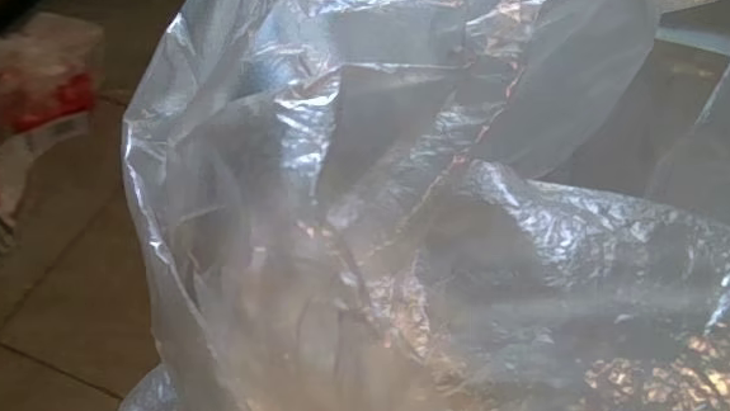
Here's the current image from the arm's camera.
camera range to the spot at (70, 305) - 34.6 inches
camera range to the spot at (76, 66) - 43.0 inches
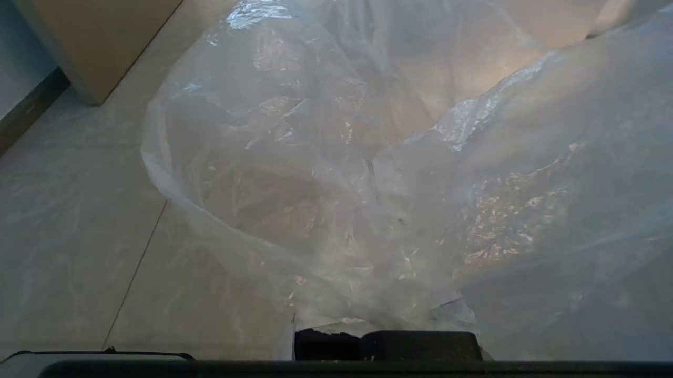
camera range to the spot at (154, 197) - 35.1 inches
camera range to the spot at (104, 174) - 38.4 inches
